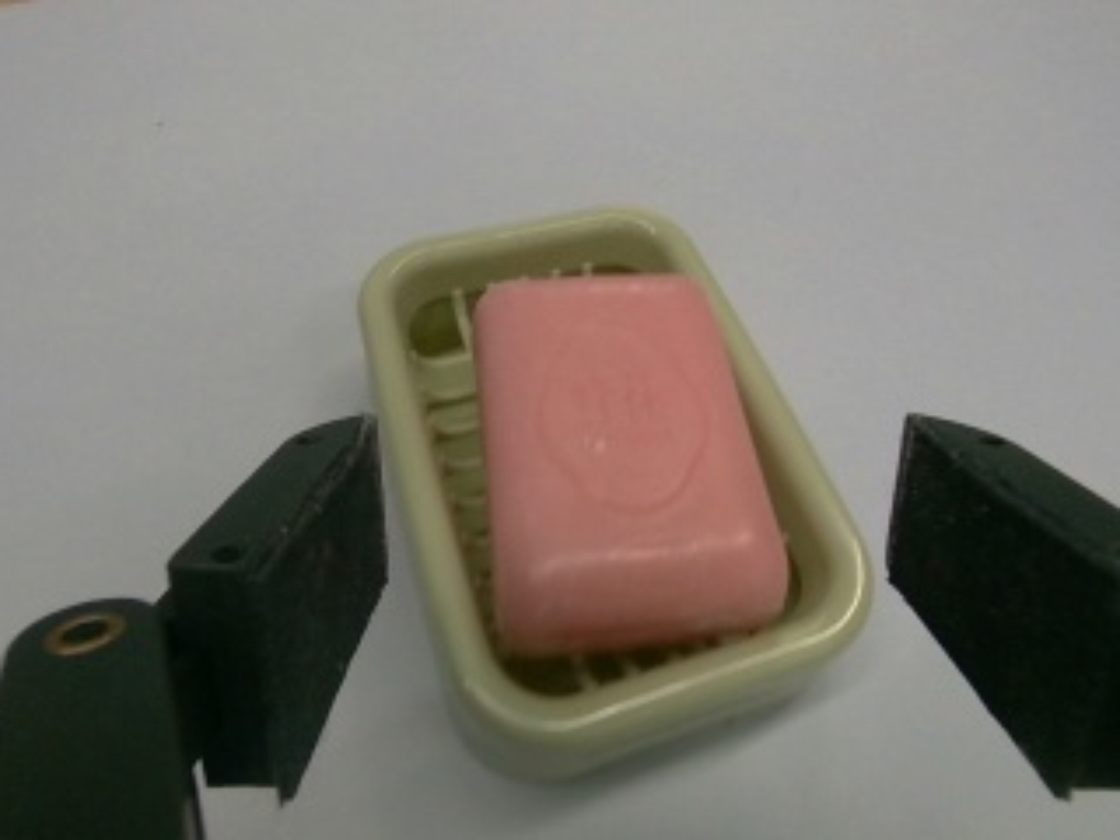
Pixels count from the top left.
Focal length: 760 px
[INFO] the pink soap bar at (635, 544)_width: 51 mm.
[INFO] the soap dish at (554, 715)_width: 84 mm.
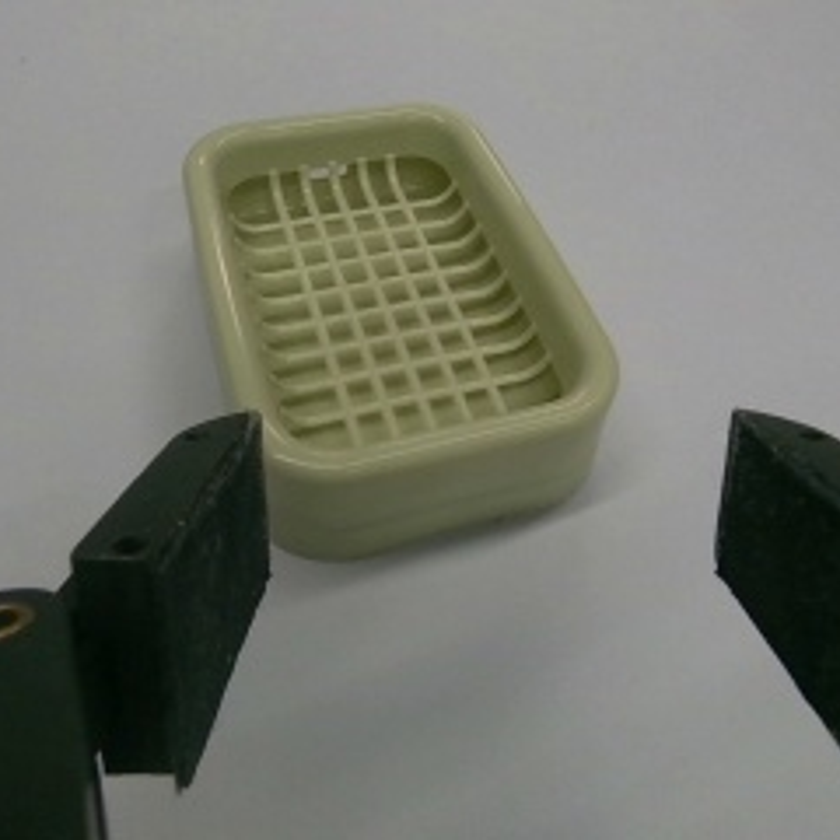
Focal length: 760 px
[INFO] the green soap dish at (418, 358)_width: 84 mm.
